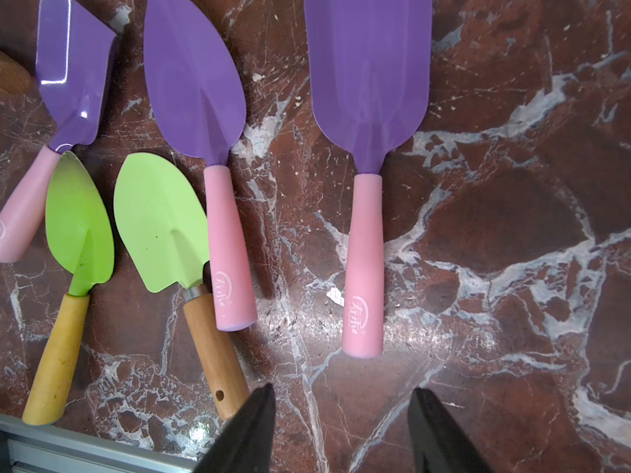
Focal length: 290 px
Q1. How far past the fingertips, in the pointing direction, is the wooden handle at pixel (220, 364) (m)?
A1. The fingertips would draw even with the wooden handle at pixel (220, 364) after a forward move of 0.08 metres.

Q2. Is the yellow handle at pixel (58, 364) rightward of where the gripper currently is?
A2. nope

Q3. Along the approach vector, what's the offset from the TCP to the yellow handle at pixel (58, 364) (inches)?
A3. Only counting the approach direction, the yellow handle at pixel (58, 364) is forward of the fingertip plane by 4 inches.

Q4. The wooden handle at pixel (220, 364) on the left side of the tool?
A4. yep

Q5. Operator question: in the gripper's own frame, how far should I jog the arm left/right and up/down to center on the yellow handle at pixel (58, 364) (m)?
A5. The in-plane displacement from the gripper axis to the yellow handle at pixel (58, 364) amounts to 0.23 metres left and 0.11 metres down.

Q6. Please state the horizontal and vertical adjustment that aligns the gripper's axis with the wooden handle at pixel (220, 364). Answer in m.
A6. The alignment correction needed for the wooden handle at pixel (220, 364) in the tool frame is 0.08 metres left and 0.08 metres down.

